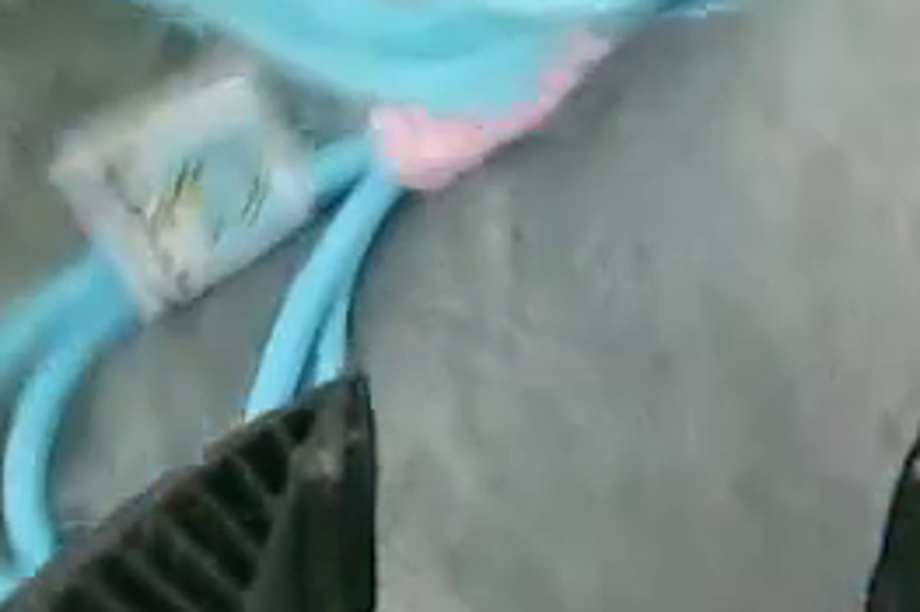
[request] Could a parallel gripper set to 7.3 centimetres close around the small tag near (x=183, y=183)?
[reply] yep
